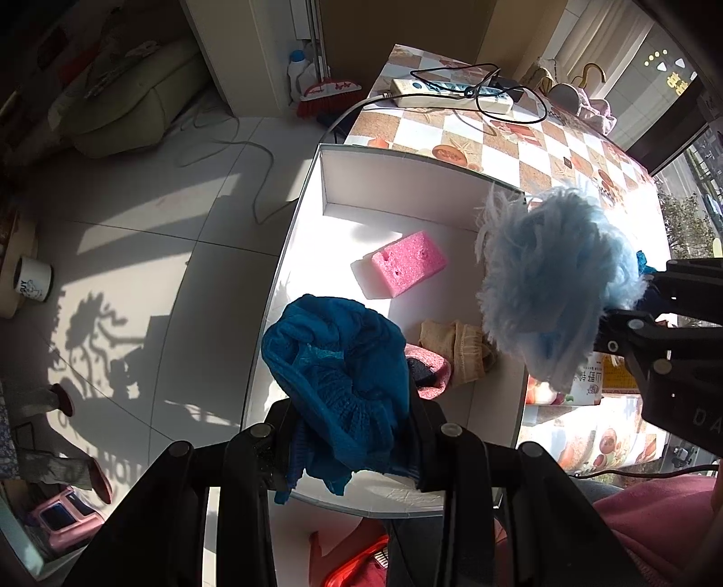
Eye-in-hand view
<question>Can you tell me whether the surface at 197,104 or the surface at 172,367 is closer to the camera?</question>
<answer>It looks like the surface at 172,367 is nearer.</answer>
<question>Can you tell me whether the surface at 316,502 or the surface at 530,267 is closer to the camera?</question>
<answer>It looks like the surface at 530,267 is nearer.</answer>
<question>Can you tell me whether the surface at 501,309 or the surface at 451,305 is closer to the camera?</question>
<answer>It looks like the surface at 501,309 is nearer.</answer>
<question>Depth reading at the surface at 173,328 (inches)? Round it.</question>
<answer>It's 33 in away.</answer>
